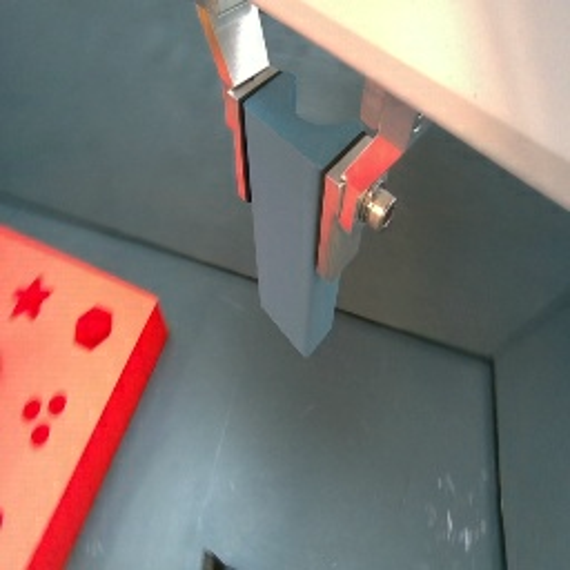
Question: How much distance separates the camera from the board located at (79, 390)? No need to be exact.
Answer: 288 mm

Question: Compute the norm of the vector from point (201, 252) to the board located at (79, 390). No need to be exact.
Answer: 167 mm

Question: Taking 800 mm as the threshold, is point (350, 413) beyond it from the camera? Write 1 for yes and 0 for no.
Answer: 0

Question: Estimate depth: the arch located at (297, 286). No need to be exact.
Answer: 157 mm

